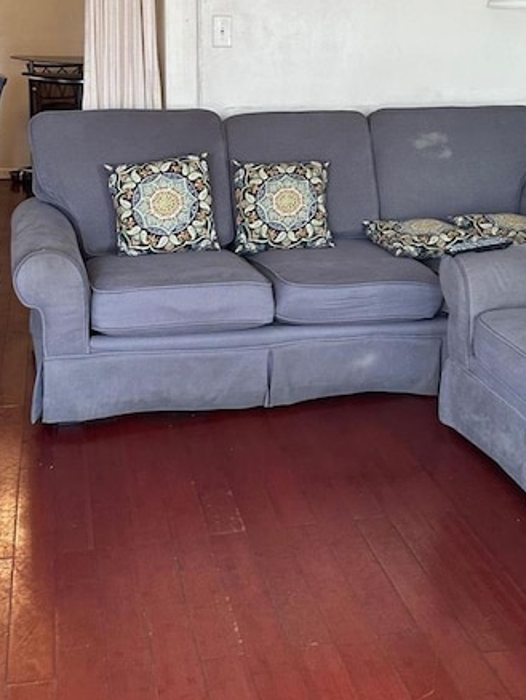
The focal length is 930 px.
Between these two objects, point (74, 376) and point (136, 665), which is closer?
point (136, 665)

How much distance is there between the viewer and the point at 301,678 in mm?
1926

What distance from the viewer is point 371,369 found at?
3098mm

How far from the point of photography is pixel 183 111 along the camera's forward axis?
343cm

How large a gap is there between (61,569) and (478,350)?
4.14 ft

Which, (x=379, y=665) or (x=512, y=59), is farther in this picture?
(x=512, y=59)

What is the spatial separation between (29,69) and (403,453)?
5.08 metres

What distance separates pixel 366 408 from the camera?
10.2 feet

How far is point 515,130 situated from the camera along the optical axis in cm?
367

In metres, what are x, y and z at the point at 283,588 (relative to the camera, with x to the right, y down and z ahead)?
(0.05, 0.53, 2.19)

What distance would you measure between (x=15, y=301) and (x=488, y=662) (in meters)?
2.78

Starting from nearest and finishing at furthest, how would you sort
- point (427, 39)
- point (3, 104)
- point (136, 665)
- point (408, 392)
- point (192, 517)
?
point (136, 665) → point (192, 517) → point (408, 392) → point (427, 39) → point (3, 104)

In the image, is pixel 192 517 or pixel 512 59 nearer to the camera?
pixel 192 517

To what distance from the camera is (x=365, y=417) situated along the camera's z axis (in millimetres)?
3043

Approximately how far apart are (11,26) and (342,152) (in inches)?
184

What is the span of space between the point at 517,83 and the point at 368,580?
2543 mm

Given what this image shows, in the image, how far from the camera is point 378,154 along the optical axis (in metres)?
3.55

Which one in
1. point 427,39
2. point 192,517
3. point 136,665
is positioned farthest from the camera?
point 427,39

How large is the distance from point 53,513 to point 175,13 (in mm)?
2016

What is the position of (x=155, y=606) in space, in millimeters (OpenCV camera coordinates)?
(-232, 548, 2120)

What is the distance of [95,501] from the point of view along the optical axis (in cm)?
254

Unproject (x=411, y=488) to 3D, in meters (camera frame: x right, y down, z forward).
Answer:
(0.41, 0.37, 2.63)

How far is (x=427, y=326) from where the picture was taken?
3.07 m
